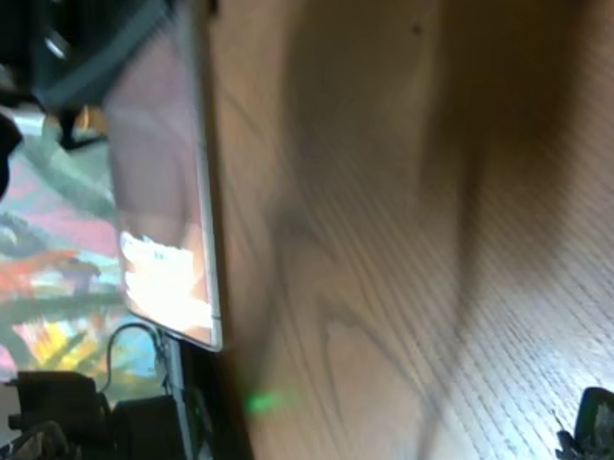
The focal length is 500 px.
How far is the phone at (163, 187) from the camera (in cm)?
17.7
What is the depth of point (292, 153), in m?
0.37
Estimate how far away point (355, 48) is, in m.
0.32
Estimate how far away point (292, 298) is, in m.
0.37
